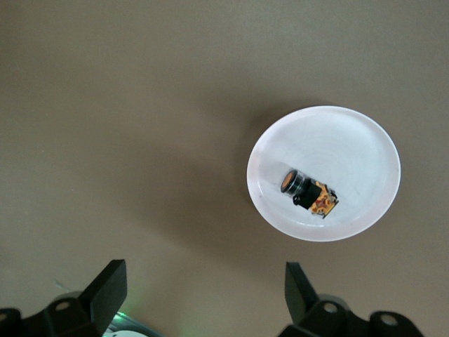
- the white plate at pixel (335, 144) side relative to gripper (left/right): right
- the white plate at pixel (335, 144) forward separation from fingertips along the gripper's axis: 180 millimetres
